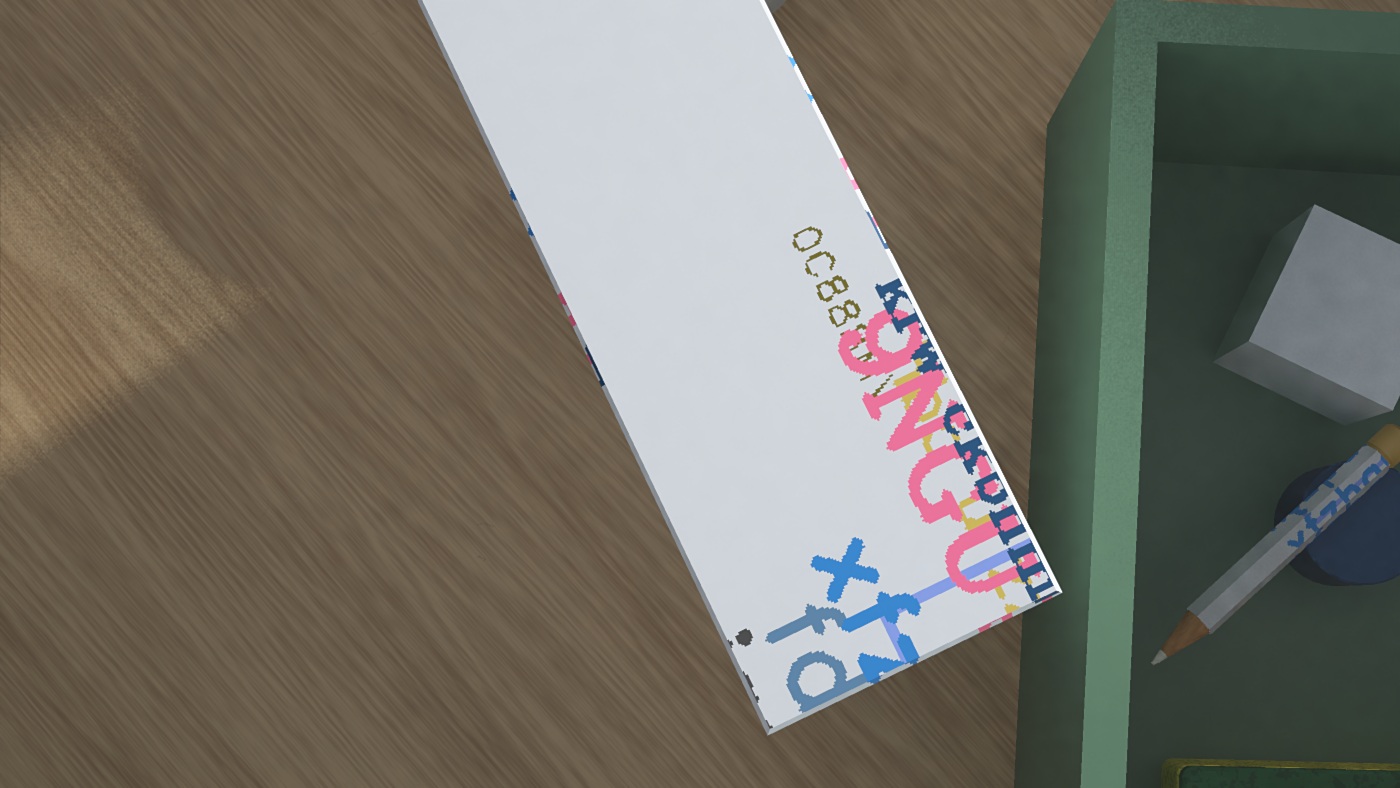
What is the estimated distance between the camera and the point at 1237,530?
1.805 feet

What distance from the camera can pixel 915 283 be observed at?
566mm

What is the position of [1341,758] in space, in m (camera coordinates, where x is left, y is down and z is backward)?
(-0.190, 0.108, -0.541)

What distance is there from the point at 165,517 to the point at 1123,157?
0.31 meters

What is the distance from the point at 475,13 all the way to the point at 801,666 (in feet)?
0.40

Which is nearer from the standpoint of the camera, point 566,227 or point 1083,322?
point 566,227

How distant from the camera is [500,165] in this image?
307 mm

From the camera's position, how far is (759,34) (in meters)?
0.31

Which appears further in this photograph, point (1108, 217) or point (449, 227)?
point (449, 227)

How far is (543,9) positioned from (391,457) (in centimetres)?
28.0

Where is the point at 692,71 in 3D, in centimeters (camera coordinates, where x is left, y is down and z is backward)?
(0.1, -5.4, -30.7)

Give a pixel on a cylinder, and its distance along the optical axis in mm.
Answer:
(1351, 535), 521 mm

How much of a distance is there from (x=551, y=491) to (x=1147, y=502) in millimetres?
182

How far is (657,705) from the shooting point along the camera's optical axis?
1.820 ft

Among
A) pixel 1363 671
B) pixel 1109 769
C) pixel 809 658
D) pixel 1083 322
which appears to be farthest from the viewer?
pixel 1363 671

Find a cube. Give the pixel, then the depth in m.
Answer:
[1322,319], 0.513 m

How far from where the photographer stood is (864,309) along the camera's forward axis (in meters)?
0.30

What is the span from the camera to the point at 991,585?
0.969 ft

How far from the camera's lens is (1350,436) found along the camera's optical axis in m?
0.55
